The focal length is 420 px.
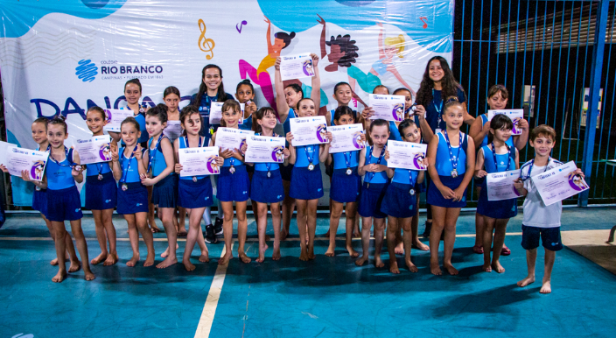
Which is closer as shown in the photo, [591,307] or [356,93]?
[591,307]

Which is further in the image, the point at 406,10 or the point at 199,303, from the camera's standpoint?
the point at 406,10

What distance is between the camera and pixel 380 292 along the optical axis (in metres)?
3.84

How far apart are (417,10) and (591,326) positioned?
14.7ft

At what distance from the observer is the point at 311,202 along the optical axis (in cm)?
447

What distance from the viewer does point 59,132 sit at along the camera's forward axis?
3.93 meters

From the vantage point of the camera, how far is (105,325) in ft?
10.8

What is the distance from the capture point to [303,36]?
19.5 feet

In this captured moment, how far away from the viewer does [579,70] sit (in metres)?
15.0

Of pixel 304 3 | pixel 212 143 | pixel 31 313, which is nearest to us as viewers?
pixel 31 313

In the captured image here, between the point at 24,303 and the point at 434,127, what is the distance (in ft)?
14.4

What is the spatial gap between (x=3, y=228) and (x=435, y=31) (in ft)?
22.0

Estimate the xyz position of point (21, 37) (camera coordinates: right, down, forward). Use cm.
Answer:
(-409, -188, 595)

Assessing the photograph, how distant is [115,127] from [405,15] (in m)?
4.19

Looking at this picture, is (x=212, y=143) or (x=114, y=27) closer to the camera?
(x=212, y=143)

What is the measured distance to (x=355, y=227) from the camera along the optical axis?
5.45 m

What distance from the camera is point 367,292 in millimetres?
3831

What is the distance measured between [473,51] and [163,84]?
11.0 m

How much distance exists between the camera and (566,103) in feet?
56.4

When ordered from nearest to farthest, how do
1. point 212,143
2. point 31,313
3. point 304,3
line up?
point 31,313
point 212,143
point 304,3

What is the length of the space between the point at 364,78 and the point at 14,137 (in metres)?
5.22

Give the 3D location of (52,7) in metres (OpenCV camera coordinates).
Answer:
(-3.62, -2.28, 5.89)

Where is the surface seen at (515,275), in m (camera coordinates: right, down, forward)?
(2.08, 1.06, 4.18)
